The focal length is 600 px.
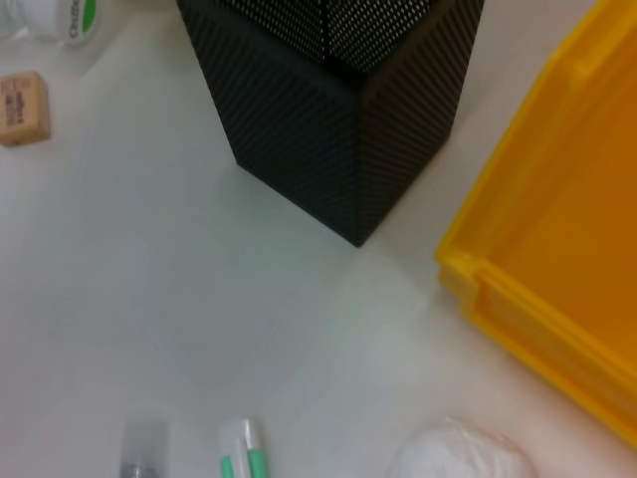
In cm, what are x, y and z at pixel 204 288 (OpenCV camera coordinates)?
(-5.1, 2.0, 25.6)

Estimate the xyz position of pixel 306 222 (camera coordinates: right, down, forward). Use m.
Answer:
(-0.008, -0.008, 0.266)

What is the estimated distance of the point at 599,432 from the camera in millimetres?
227

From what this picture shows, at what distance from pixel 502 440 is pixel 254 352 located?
9.9cm

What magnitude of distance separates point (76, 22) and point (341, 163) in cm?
16.3

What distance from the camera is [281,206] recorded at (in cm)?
26.9

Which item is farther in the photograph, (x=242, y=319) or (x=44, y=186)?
(x=44, y=186)

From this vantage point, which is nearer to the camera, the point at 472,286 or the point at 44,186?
the point at 472,286

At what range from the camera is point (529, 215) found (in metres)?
0.260

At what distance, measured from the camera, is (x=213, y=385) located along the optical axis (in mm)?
240

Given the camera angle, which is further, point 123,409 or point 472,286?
point 123,409

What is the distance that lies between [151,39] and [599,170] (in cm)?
22.5

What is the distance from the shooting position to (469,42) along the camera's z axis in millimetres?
211

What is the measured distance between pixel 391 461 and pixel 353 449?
0.015 metres

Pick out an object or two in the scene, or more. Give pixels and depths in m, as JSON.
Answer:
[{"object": "eraser", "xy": [22, 108], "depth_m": 0.282}, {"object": "pen holder", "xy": [337, 110], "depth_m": 0.169}, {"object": "bottle cap", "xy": [56, 15], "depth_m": 0.268}, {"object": "trash can wall", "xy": [557, 250], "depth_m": 0.255}]

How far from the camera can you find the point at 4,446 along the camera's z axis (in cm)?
23.4

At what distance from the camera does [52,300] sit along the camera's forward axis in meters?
0.257

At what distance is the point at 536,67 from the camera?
294mm
